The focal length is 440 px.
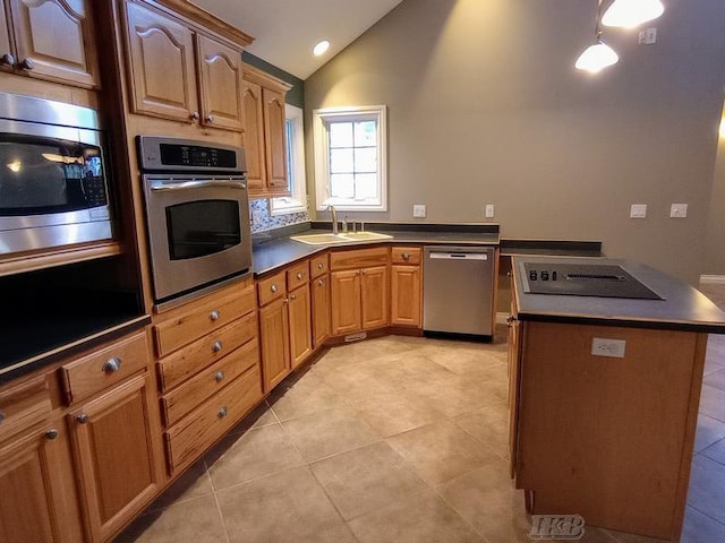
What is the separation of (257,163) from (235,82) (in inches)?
28.7

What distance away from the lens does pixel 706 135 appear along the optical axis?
3.58m

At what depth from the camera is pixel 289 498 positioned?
2.01 meters

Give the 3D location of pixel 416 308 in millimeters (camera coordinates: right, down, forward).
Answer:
(482, 329, 3969)

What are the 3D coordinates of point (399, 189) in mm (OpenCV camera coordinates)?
(358, -799, 4312)

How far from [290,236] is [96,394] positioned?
2.66 meters

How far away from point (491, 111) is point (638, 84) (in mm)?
1161

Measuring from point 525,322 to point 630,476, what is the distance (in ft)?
2.41

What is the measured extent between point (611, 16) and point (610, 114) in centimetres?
223

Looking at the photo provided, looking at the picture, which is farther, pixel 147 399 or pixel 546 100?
pixel 546 100

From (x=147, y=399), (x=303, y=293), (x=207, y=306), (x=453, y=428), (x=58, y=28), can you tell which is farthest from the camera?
(x=303, y=293)

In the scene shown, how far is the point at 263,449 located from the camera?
2375 millimetres

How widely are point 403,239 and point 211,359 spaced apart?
220cm

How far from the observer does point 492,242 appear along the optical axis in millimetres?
3688

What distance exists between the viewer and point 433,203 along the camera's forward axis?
14.0 feet

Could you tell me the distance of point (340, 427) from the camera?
2.59 metres

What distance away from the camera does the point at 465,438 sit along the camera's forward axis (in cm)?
245

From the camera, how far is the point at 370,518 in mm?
1883

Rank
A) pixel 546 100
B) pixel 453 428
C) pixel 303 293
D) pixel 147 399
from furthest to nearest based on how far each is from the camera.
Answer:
pixel 546 100 → pixel 303 293 → pixel 453 428 → pixel 147 399

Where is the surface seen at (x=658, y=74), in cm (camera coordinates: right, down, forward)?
(239, -159, 358)

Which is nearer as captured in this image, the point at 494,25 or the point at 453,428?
the point at 453,428

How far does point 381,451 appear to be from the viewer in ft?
7.70

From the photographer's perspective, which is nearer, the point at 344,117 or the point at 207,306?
the point at 207,306
